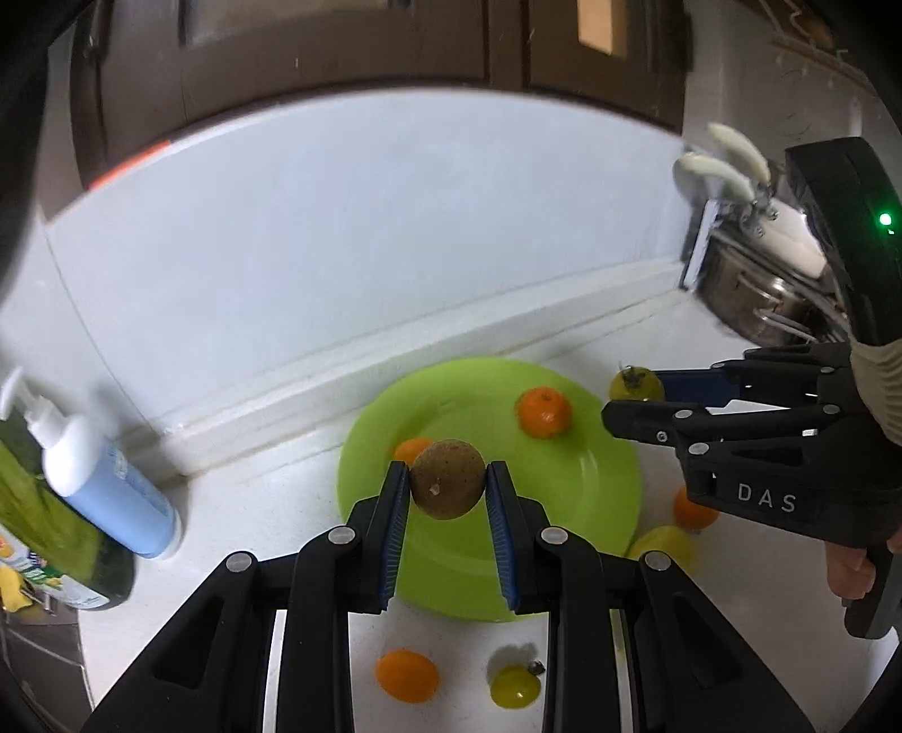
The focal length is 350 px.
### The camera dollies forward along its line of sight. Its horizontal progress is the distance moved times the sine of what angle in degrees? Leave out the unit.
48

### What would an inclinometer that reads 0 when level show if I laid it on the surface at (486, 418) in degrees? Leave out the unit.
3

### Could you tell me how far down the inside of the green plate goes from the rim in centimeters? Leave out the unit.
1.6

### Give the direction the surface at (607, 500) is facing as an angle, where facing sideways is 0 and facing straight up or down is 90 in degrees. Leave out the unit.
72

